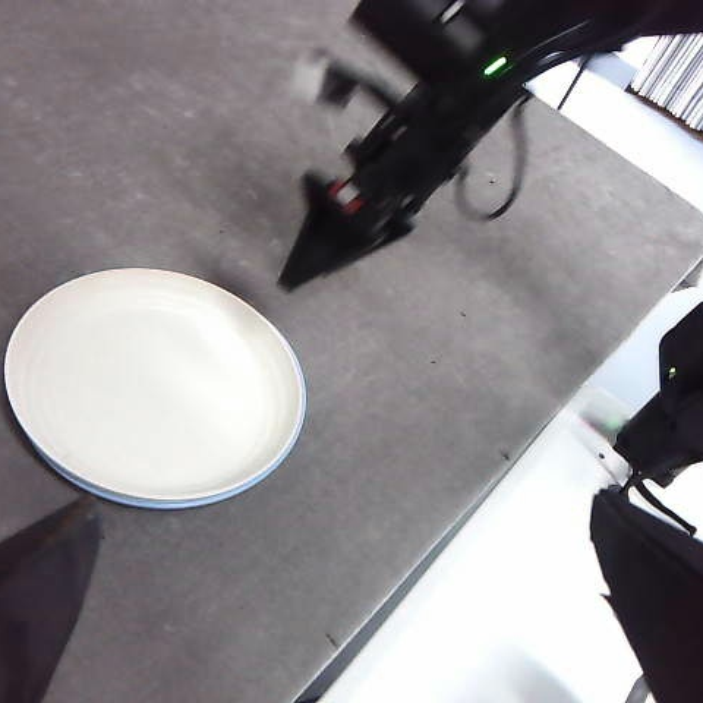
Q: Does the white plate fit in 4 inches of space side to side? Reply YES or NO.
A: NO
